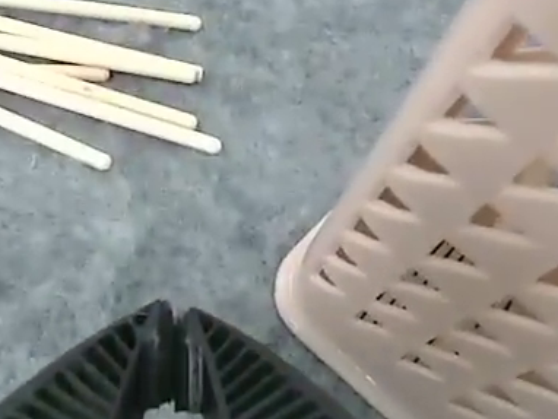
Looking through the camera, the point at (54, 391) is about 98 millimeters away.
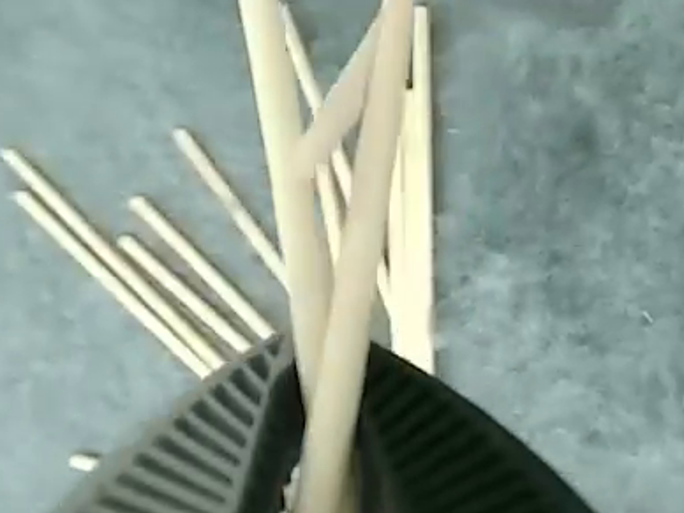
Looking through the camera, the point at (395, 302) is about 276 millimeters away.
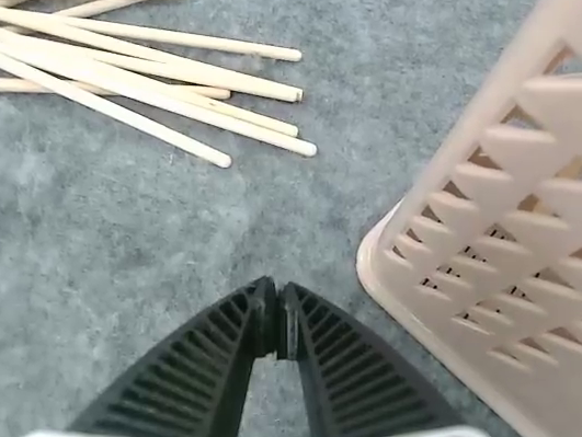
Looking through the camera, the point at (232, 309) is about 122 millimeters away.
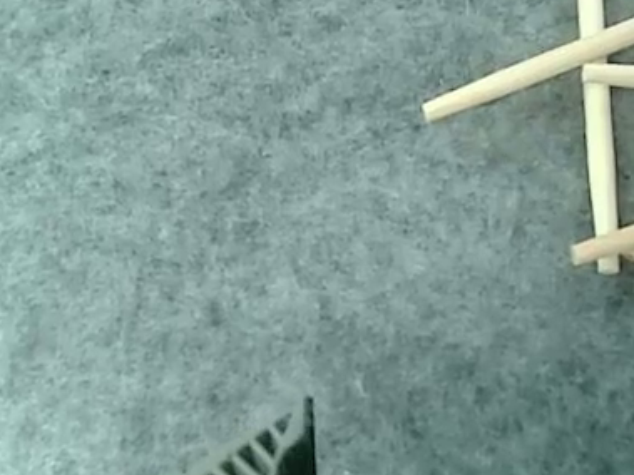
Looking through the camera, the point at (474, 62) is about 158 millimeters away.
